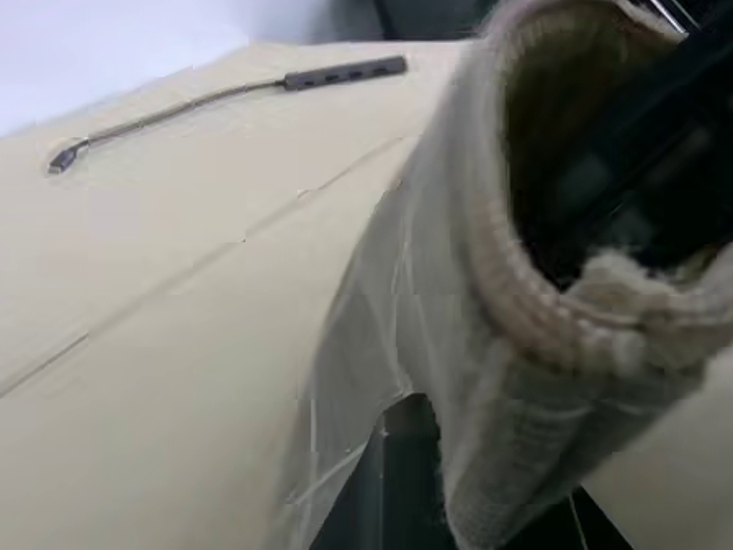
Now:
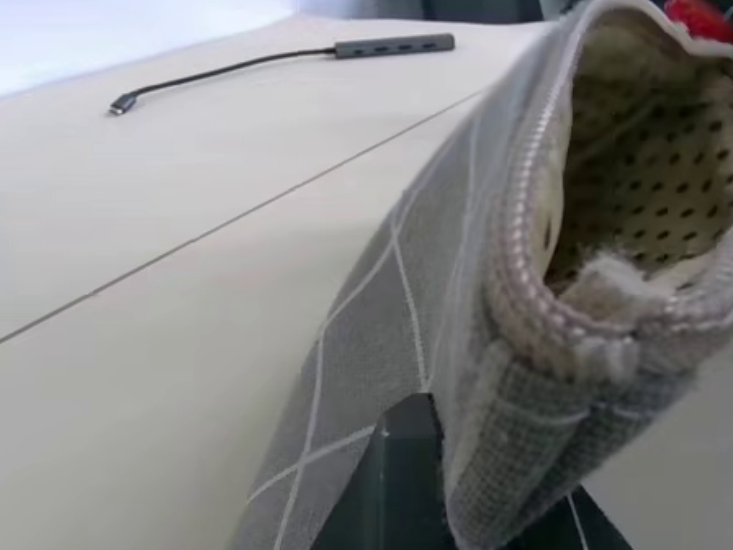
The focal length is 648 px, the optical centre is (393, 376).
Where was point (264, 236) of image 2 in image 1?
[194, 306]
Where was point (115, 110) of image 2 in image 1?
[54, 169]
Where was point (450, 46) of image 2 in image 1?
[402, 69]
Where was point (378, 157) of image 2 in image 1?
[319, 203]
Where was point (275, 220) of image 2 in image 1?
[207, 285]
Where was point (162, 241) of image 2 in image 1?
[88, 319]
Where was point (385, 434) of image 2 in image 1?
on the gripper
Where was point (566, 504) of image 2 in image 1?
on the gripper
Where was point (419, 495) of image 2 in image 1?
on the gripper
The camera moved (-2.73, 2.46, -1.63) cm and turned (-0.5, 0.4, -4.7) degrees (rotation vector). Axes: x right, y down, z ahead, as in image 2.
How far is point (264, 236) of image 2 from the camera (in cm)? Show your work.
Same point in image 1: (194, 306)
Lens distortion: small
With the camera's turn undone = (194, 306) rotated by (0.5, -0.4, 4.7) degrees = (195, 284)
Disparity in x = 195 - 264 = -69 px
Pixels from centre = 195 - 393 = -198 px
Depth = (focal length × move right - pixels from centre × move ahead) / disparity = (648 × (-2.73) - (-198) × (-1.63)) / (-69) = (-1769.04 - 322.74) / (-69) = -2091.78 / (-69) = 30.3 cm
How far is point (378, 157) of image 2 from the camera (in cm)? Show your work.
Same point in image 1: (319, 203)
Lens distortion: small
With the camera's turn undone = (319, 203) rotated by (0.5, -0.4, 4.7) degrees = (329, 191)
Disparity in x = 329 - 378 = -49 px
Pixels from centre = 329 - 393 = -64 px
Depth = (focal length × move right - pixels from centre × move ahead) / disparity = (648 × (-2.73) - (-64) × (-1.63)) / (-49) = (-1769.04 - 104.32) / (-49) = -1873.36 / (-49) = 38.2 cm
